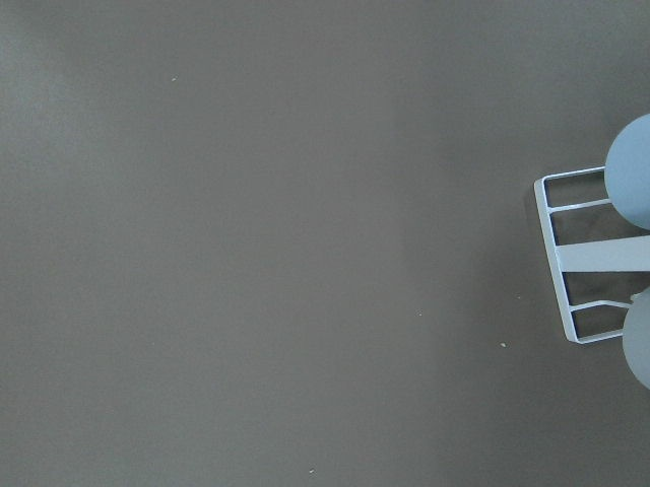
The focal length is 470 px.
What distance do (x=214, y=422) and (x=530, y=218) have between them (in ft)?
0.968

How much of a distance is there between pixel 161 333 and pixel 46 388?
9.8 centimetres

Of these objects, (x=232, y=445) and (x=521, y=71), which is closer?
(x=232, y=445)

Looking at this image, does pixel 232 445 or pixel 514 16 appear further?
pixel 514 16

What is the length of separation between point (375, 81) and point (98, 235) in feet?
0.828

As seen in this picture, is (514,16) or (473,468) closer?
(473,468)

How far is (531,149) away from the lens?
0.381 m

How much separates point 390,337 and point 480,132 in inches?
7.08

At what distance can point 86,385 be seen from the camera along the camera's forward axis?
363 millimetres

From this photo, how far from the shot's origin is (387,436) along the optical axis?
1.195ft

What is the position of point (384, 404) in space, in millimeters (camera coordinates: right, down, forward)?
(46, 123, 366)

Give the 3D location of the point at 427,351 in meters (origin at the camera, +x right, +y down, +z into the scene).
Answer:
(0.079, 0.082, 0.369)

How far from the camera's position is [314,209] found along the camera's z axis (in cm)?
37.5

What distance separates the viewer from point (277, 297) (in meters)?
0.370

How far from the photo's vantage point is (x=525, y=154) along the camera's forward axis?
1.249ft

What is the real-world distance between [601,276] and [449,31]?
0.762ft

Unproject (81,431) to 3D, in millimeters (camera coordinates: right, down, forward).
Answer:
(-187, 142, 361)

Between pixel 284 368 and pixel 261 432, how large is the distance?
52mm

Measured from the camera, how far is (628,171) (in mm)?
283

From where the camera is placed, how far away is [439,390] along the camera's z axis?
0.367 metres

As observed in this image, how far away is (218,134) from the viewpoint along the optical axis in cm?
37.8
